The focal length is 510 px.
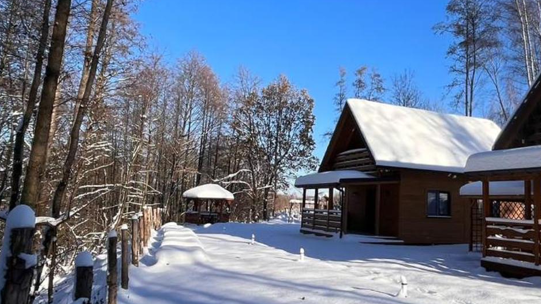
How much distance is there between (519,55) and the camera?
73.3 ft

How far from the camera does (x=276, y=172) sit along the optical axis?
36038mm

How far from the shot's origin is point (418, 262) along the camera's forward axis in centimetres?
1157

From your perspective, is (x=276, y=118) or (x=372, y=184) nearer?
(x=372, y=184)

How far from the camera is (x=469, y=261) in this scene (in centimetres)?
1219

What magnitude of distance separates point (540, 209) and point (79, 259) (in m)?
8.06

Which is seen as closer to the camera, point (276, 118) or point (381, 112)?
point (381, 112)

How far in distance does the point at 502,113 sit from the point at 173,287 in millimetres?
23086

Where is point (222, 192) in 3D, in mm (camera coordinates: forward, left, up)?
(28450, 2348, -2165)

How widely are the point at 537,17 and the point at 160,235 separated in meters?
17.3

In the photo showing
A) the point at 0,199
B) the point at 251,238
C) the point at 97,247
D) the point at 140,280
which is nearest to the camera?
the point at 140,280

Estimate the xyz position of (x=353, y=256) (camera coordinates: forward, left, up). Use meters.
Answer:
(12.84, -2.17, -2.65)

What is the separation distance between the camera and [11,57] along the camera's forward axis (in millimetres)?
12475

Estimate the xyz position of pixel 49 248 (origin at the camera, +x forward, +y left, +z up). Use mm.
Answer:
(9892, 3752, -1666)

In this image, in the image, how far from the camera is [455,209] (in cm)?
1817

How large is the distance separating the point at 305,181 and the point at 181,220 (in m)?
14.0

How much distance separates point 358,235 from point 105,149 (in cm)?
906

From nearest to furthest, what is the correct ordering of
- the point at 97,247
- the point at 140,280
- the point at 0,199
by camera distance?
the point at 140,280
the point at 0,199
the point at 97,247

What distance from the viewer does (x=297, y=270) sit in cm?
956

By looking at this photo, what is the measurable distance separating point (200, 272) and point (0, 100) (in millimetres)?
6968

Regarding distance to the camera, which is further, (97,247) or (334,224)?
(334,224)

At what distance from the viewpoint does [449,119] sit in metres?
22.0

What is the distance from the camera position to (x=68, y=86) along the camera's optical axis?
547 inches
